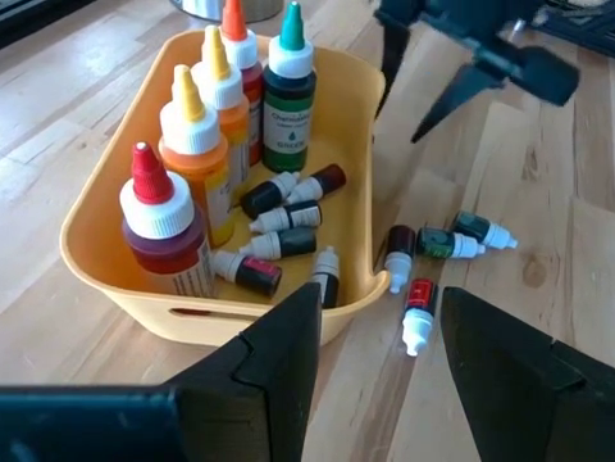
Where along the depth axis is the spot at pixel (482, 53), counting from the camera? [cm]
27.5 cm.
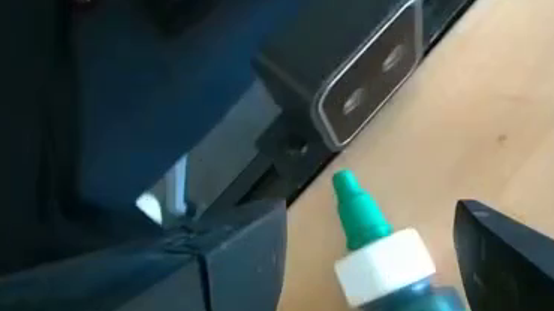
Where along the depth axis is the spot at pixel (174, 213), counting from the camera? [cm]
18.1 cm.
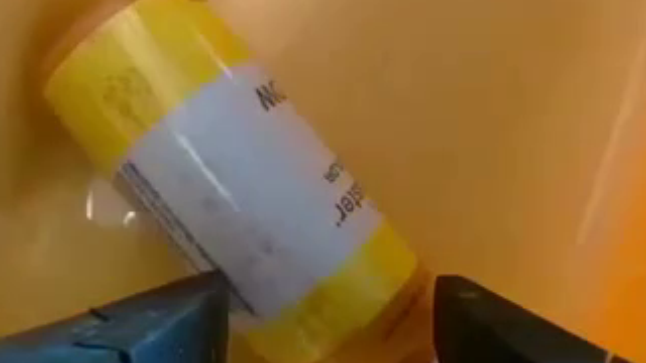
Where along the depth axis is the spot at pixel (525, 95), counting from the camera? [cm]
14.5 cm.
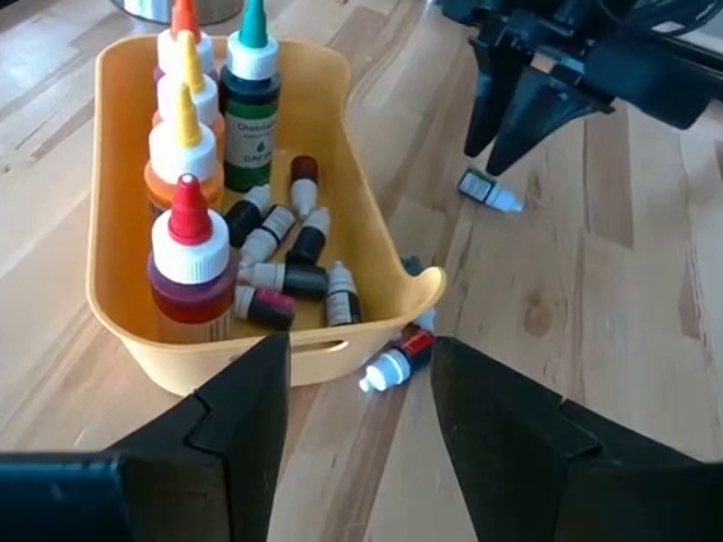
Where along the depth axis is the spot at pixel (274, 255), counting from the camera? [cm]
29.5 cm.
